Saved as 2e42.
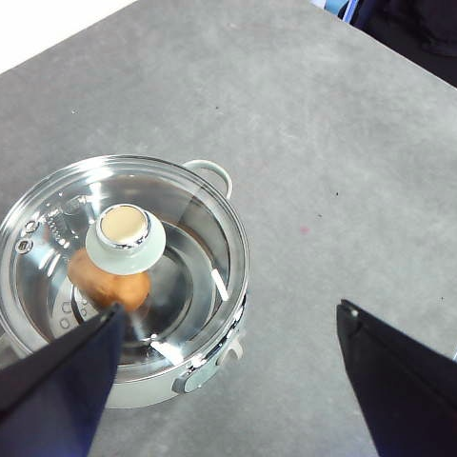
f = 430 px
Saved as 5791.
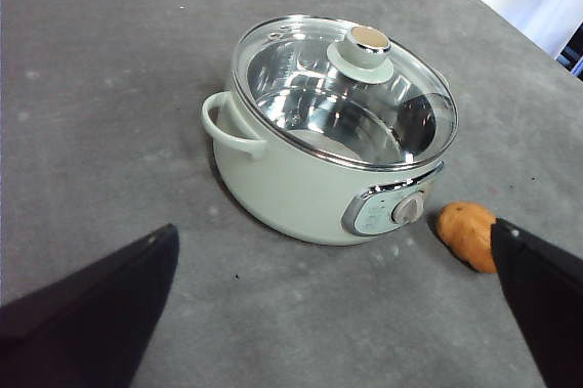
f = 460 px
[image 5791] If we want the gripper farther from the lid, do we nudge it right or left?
left
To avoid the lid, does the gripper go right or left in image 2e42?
right
